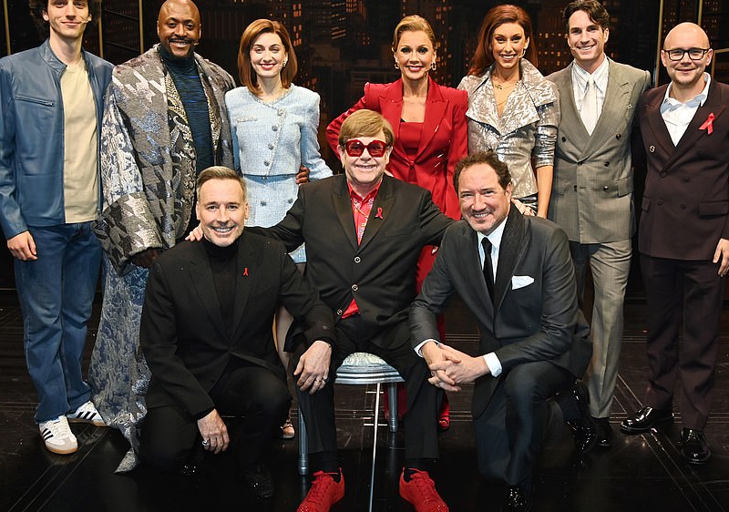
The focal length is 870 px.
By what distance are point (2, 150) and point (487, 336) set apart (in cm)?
204

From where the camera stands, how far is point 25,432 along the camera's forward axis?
12.3ft

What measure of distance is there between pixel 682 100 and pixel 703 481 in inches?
58.1

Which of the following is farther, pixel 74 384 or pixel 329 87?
pixel 329 87

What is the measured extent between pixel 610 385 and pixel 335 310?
1233mm

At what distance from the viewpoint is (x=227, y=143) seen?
3.62 metres

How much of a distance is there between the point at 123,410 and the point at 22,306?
2.00ft

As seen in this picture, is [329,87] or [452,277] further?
[329,87]

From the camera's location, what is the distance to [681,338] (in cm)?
506

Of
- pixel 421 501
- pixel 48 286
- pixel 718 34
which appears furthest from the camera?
pixel 718 34

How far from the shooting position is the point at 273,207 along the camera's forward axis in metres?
3.59

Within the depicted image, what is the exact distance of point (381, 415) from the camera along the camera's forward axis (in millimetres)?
3949

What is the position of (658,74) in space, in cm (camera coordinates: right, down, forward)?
(197, -122, 581)

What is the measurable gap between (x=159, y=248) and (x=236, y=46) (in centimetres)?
290

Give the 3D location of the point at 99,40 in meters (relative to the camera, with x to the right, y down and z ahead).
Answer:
(-1.69, -1.38, 5.57)

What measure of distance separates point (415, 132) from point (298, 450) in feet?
4.55

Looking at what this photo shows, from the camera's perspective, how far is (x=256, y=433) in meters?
3.16

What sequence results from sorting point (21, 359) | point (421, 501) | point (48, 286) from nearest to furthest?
point (421, 501)
point (48, 286)
point (21, 359)

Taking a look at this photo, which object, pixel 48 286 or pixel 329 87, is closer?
pixel 48 286

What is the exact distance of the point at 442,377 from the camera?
3.01 m

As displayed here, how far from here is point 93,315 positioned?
5619mm

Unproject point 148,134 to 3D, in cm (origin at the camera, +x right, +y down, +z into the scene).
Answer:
(-84, -48, 341)

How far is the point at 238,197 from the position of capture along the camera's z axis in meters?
3.13
